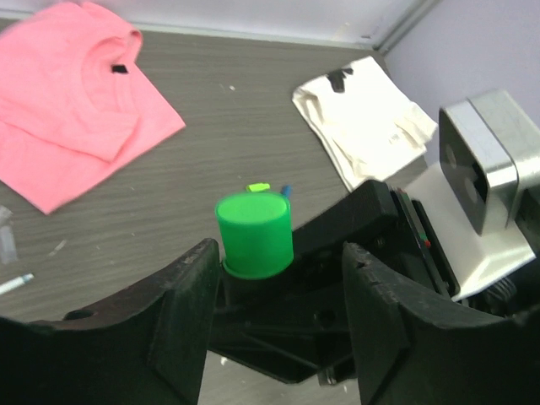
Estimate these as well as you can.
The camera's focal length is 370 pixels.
Need depth of the pink cloth seen at <55, 101> from the camera. (Unit: inches)
Answer: 18.6 inches
Need depth of the surface at <447, 98> from the camera. (Unit: inches)
Answer: 28.7 inches
Need depth of the surface at <486, 61> from the camera. (Unit: inches)
Answer: 25.7 inches
